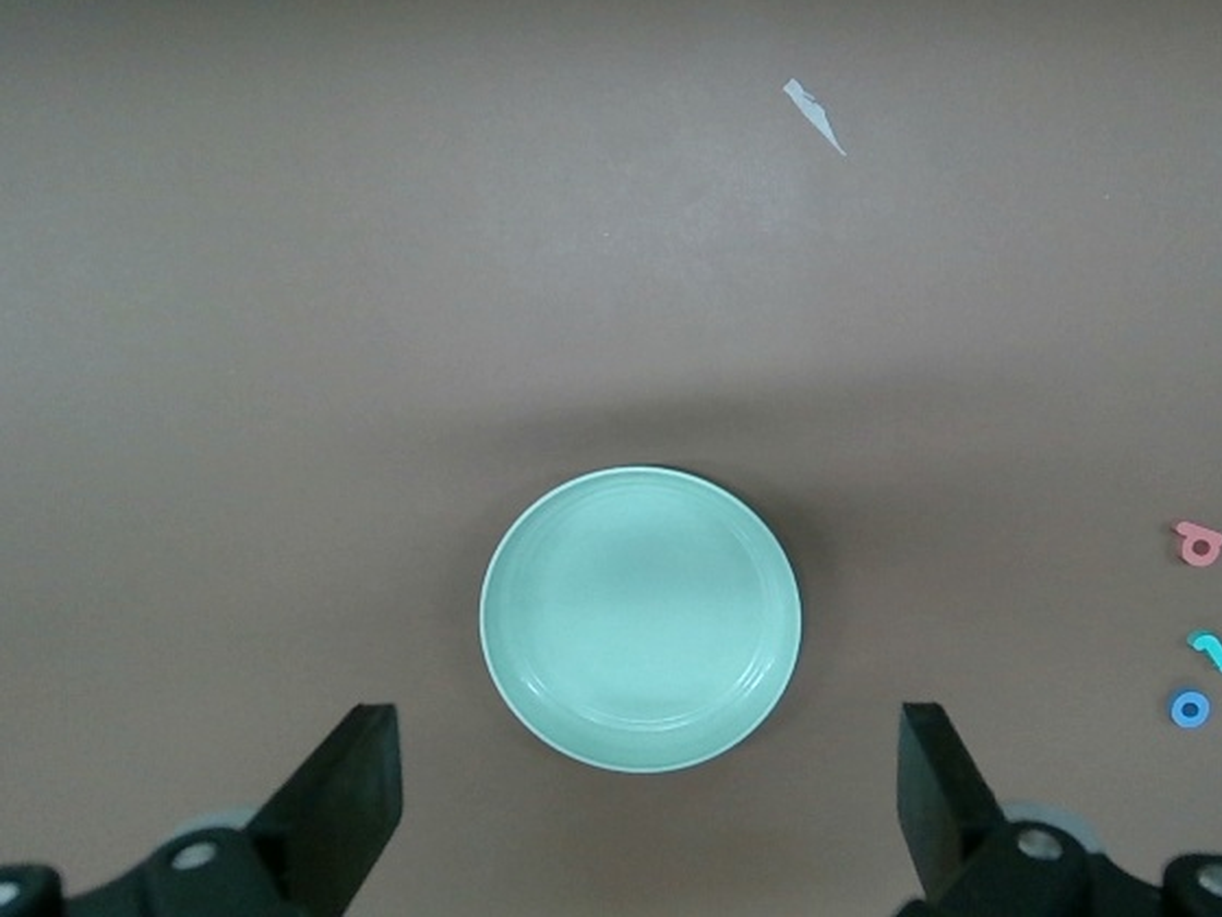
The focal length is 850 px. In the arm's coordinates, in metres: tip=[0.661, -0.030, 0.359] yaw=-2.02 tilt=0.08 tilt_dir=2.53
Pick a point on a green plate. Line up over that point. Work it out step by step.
Green plate: at (638, 614)
Where the gripper would land: (695, 406)
Gap right in the image ≈ -0.039 m
Gap up in the image ≈ -0.133 m
Image right, in the arm's axes = (cos(yaw), sin(yaw)) = (cos(-2.02), sin(-2.02)) = (-0.434, -0.901)
Image up, in the arm's axes = (-sin(yaw), cos(yaw)) = (0.901, -0.434)
Move = gap right * image right + gap up * image up = -0.039 * (-0.434, -0.901) + (-0.133) * (0.901, -0.434) = (-0.103, 0.093) m
New position = tip + move = (0.661, -0.030) + (-0.103, 0.093) = (0.558, 0.063) m
Distance to move = sqrt((-0.103)^2 + 0.093^2) = 0.139 m
Already lined up (within 0.02 m)? 0.139 >= 0.02, so no
